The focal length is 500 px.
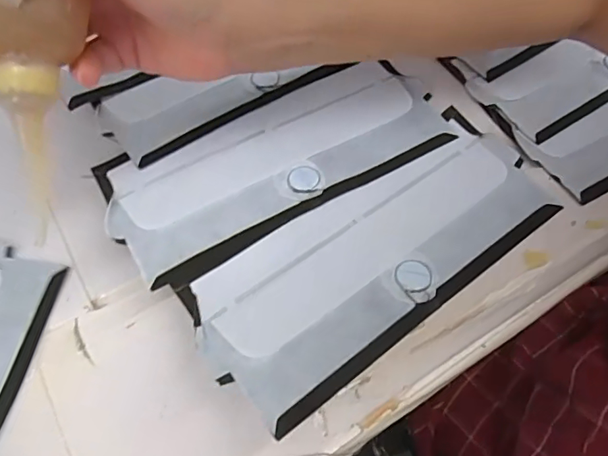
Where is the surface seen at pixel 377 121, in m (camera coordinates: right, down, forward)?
(0.054, -0.078, 0.365)

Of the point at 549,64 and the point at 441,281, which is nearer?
the point at 441,281

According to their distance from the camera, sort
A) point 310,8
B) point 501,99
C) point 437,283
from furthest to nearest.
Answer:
point 501,99 → point 437,283 → point 310,8

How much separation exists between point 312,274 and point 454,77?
19.9 cm

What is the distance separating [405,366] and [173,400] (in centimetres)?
13.6

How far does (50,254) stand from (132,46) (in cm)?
14.5

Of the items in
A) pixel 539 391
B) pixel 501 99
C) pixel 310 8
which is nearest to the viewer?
pixel 310 8

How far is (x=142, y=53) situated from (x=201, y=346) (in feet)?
0.550

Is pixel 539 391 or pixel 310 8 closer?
pixel 310 8

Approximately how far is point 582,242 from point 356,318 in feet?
0.511

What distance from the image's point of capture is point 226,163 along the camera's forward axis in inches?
13.52

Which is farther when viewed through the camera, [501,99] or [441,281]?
[501,99]

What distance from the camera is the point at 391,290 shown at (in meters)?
0.296

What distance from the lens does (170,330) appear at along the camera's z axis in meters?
0.315

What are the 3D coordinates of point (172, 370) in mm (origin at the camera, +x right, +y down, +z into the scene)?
(-78, 85, 305)

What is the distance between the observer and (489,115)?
0.367 metres

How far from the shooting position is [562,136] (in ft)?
1.170

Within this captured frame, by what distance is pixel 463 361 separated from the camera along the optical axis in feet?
0.998

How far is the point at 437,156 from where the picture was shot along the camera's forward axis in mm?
350

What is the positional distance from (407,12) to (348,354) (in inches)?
7.73

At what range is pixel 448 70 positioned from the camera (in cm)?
38.2

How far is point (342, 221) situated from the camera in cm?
32.2

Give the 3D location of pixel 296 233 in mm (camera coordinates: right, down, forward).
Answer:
(-5, 4, 316)
